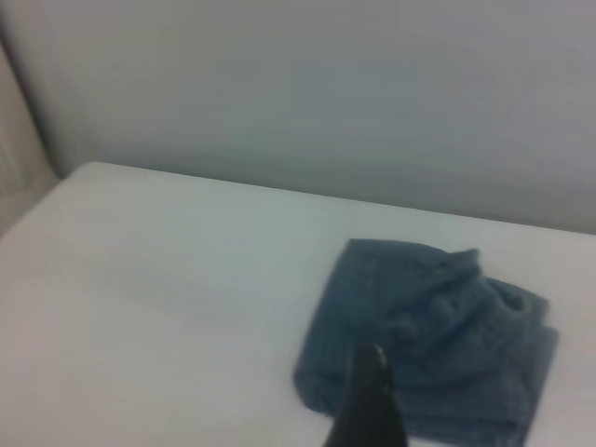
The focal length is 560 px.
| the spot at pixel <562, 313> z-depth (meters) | 0.713 |
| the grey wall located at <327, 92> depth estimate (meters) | 0.883 |
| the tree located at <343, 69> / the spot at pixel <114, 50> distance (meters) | tree not visible |
